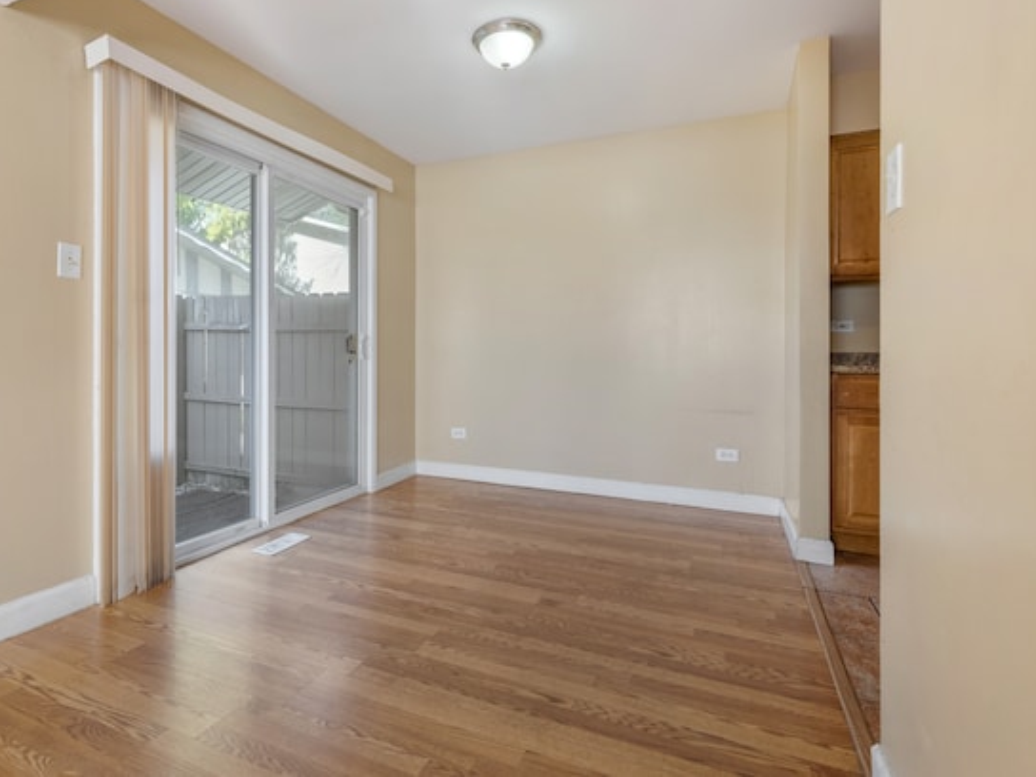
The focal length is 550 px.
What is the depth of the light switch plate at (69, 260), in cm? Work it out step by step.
Edges: (69, 242), (69, 279)
True size ≈ 15.1 cm
Size in pixels = 279 − 242 = 37 px
Distance from the camera = focal length × true size / size in pixels = 550 × 15.1 / 37 = 224.5 cm
